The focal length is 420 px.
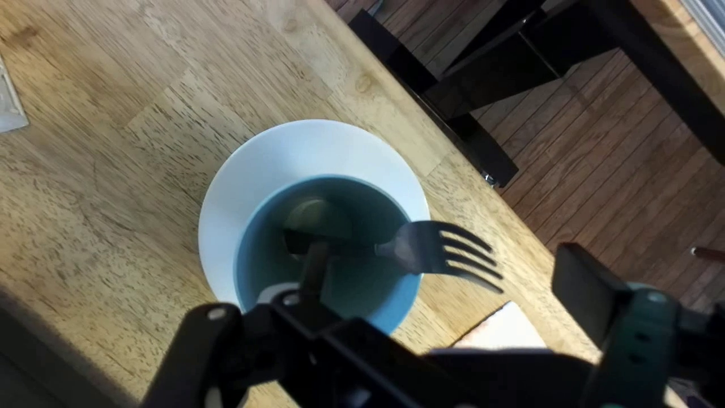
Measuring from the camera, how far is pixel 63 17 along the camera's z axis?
0.289m

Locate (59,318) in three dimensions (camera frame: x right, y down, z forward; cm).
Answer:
(-22.2, 8.0, 30.0)

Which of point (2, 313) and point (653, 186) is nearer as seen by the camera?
point (2, 313)

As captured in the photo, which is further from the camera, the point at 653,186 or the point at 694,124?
the point at 653,186

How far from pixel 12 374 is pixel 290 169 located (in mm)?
210

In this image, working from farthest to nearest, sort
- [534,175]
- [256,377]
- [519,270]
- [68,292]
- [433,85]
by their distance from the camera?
[534,175] > [433,85] > [519,270] > [68,292] > [256,377]

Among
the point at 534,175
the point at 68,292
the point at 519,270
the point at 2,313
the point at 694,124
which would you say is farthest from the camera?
the point at 534,175

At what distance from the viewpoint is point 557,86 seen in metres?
1.383

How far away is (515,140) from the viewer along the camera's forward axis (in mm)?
1373

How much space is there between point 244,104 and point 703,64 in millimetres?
475

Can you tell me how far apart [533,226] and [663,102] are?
2.095 feet

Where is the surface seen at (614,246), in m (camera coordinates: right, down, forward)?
(0.879, 0.138, 1.470)

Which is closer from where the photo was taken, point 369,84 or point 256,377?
point 256,377

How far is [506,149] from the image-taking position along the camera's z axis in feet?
4.497

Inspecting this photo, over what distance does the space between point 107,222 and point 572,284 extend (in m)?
0.304

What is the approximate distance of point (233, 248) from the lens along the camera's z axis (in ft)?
1.011

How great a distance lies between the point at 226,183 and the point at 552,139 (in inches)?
52.36

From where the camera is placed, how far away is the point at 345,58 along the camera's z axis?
1.053ft

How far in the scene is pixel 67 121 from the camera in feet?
0.963

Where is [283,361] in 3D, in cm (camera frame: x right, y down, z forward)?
(-2.3, 4.3, 11.5)

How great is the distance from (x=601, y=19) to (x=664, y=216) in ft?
4.279

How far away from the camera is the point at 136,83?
0.981 feet

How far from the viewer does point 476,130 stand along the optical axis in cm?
115.7
